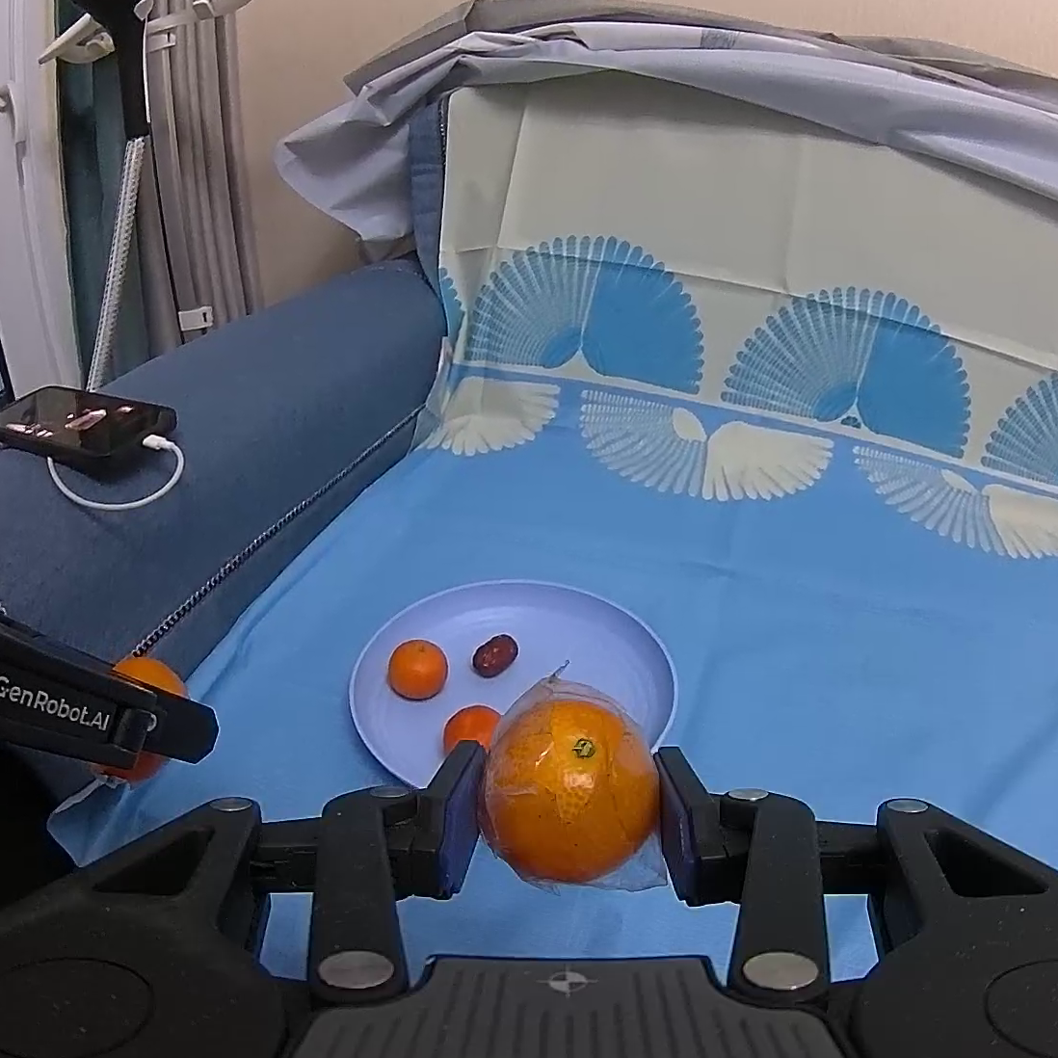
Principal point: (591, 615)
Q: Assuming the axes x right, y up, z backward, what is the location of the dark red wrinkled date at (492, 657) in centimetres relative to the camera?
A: (-5.2, -4.3, -46.9)
